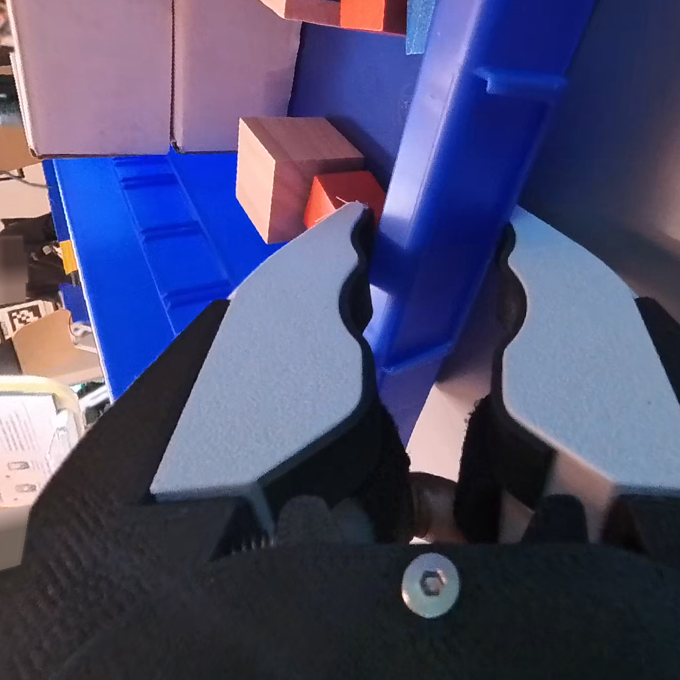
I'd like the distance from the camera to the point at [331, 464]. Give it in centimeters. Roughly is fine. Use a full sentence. The camera sees the point at [331, 464] at a depth of 7 centimeters.
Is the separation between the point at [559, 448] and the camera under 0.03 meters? No.
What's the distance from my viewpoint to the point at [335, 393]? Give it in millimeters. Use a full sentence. The distance from the camera to the point at [335, 393] is 79 millimeters.
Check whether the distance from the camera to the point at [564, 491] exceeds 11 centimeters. No.
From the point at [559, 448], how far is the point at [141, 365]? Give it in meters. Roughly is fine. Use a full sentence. The distance of the point at [559, 448] from the point at [141, 365] is about 0.18 meters.
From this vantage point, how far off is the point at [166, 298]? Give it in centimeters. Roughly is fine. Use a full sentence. From the viewpoint of this photo, the point at [166, 298] is 22 centimeters away.
